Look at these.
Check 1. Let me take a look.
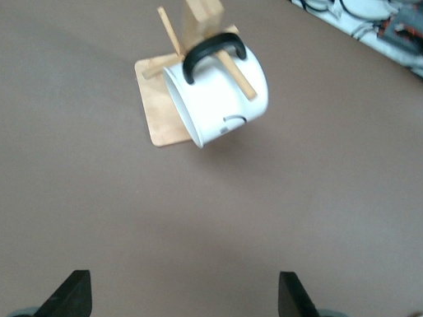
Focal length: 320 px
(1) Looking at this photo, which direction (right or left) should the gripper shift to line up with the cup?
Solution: right
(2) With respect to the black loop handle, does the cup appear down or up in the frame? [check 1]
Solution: down
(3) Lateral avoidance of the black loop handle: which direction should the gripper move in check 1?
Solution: left
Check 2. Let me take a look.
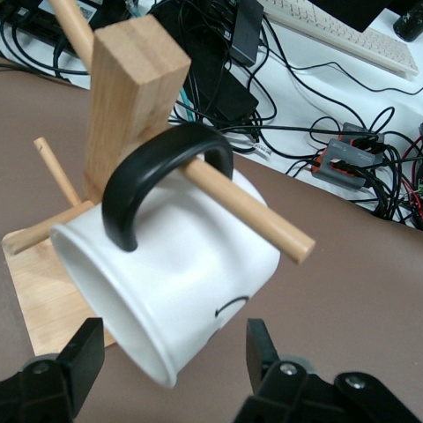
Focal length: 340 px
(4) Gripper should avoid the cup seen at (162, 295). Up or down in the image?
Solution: down
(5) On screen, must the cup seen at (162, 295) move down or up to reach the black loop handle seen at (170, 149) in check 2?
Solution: up
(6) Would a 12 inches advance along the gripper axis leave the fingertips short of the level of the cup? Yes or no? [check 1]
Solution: no
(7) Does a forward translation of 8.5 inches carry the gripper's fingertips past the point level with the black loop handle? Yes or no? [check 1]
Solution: yes
